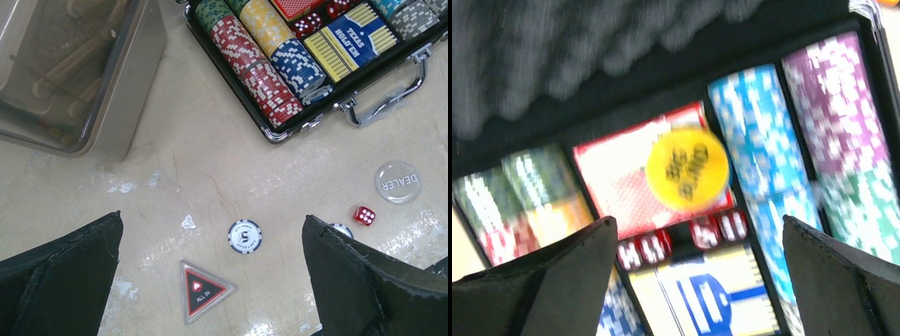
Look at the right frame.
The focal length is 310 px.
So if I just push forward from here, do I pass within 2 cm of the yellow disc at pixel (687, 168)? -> yes
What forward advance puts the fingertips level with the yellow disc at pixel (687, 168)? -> 4.2 cm from the fingertips.
